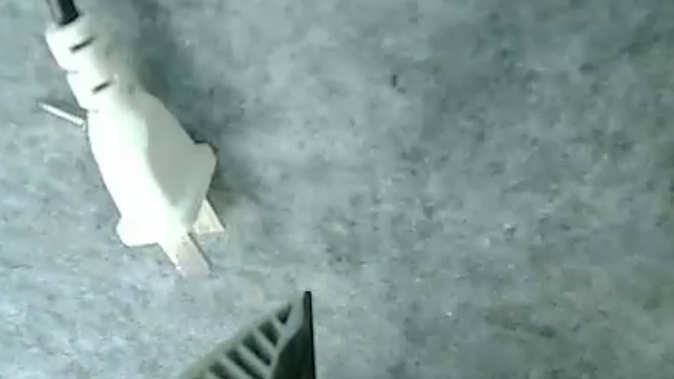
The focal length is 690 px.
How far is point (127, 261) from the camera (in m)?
0.16
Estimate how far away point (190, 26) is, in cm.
12.0
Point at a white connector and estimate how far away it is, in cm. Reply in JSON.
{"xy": [158, 173], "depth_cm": 11.9}
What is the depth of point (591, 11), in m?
0.11
